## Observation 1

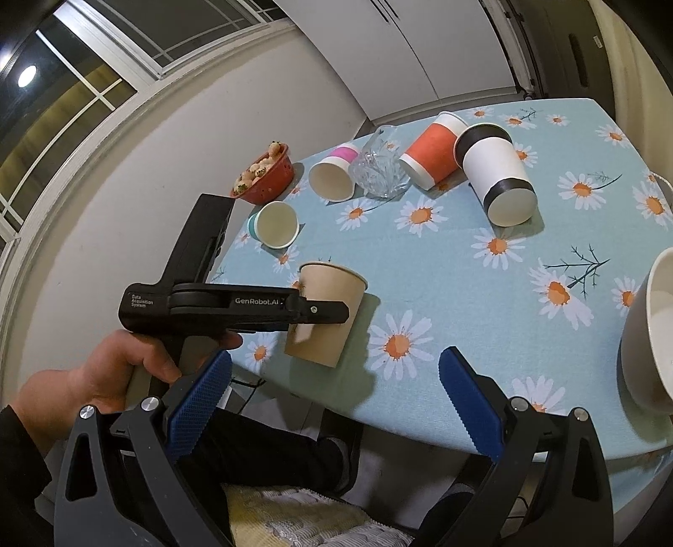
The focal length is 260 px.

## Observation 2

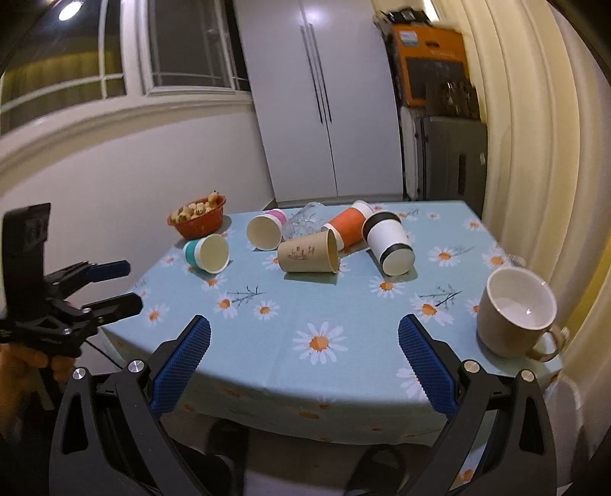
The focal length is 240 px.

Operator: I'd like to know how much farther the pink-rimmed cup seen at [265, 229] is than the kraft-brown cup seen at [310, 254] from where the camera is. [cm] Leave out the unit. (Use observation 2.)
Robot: 11.2
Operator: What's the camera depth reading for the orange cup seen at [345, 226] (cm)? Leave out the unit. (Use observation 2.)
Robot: 40.8
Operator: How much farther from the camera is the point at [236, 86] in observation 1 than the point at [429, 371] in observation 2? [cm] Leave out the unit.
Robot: 73.7
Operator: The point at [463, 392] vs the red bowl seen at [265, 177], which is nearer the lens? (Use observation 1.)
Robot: point at [463, 392]
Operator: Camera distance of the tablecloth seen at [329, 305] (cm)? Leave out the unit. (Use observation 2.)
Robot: 32.4
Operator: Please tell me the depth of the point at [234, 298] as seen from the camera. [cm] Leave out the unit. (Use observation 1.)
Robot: 15.0
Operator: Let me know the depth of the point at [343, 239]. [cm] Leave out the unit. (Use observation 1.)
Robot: 34.8
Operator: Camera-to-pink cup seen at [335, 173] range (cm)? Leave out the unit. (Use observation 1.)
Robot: 36.3
